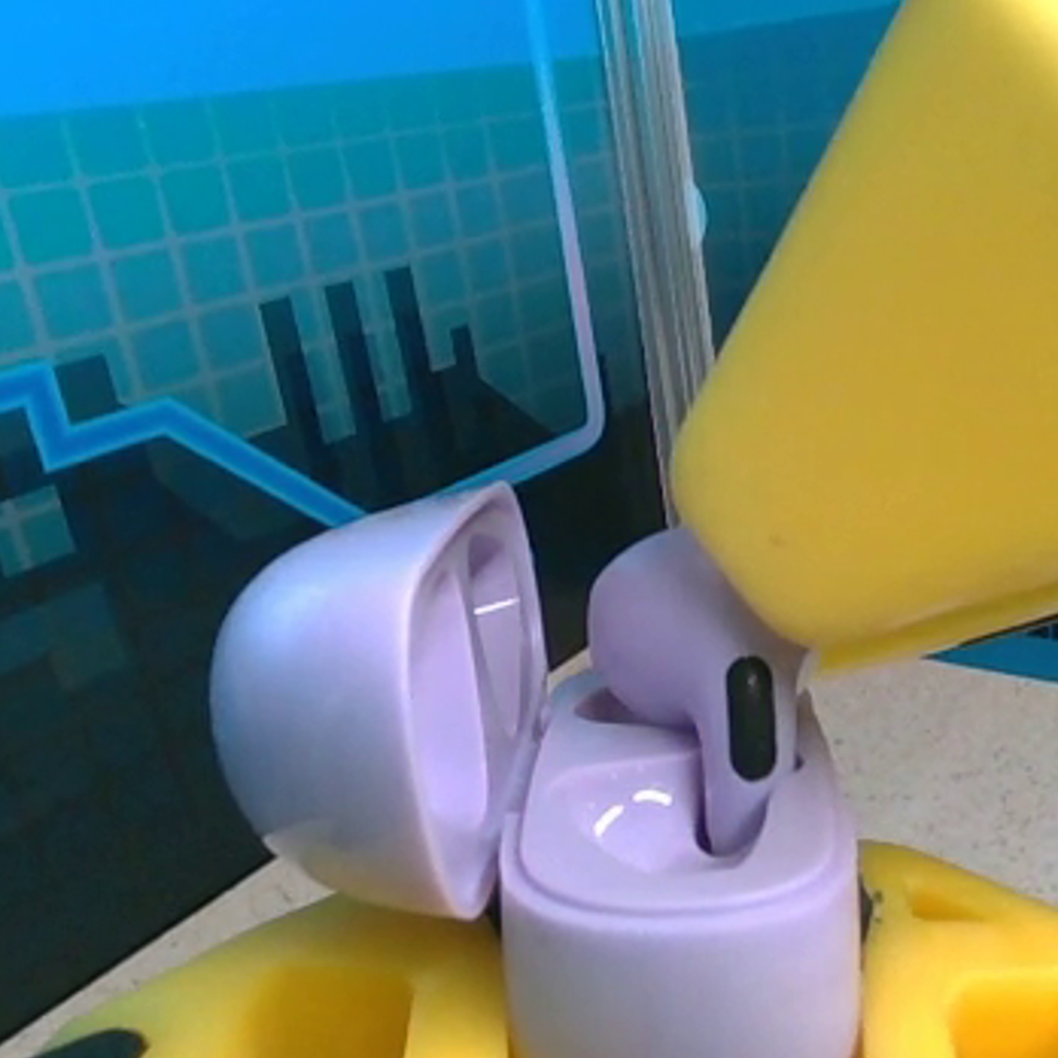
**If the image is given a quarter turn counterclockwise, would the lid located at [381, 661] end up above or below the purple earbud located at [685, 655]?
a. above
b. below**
b.

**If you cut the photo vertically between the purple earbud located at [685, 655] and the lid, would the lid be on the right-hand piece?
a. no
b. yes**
a.

